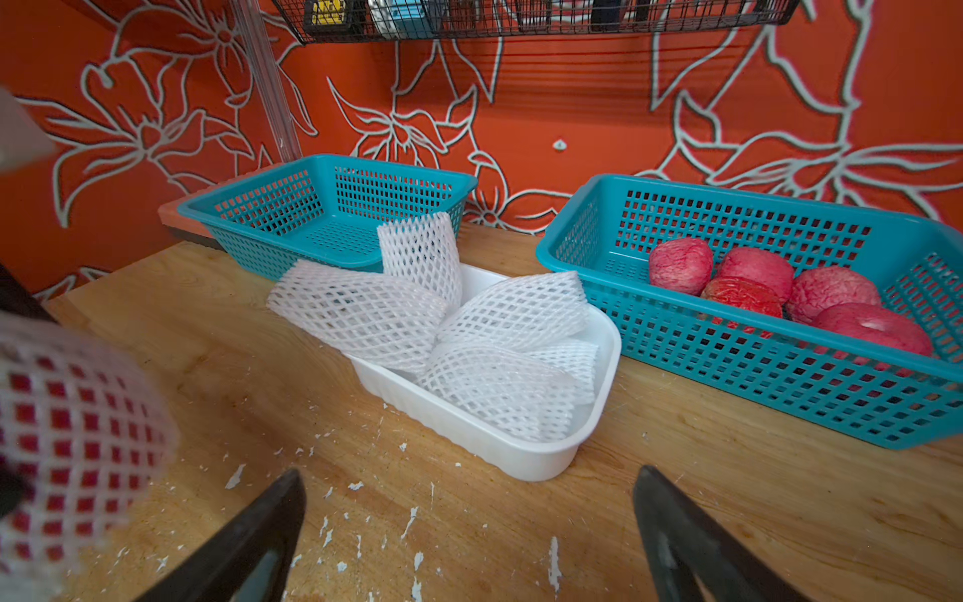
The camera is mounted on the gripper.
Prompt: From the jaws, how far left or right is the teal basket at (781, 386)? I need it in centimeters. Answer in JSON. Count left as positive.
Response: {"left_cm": -26}

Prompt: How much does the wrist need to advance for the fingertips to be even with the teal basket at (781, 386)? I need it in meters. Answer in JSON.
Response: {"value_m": 0.16}

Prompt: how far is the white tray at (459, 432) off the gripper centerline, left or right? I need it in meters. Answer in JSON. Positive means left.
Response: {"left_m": 0.01}

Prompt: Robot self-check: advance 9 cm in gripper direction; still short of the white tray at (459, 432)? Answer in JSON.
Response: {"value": true}

